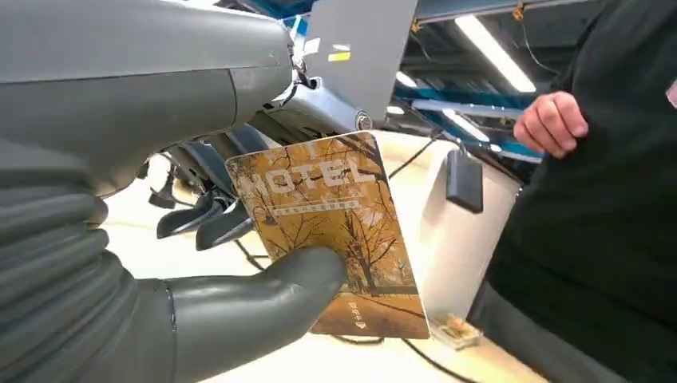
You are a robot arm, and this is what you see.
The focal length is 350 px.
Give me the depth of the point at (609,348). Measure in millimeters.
484 mm
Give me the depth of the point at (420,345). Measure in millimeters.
431 mm
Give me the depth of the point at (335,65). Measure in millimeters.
662 mm
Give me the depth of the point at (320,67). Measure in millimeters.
682 mm
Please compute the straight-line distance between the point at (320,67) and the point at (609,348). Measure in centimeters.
65.7 cm
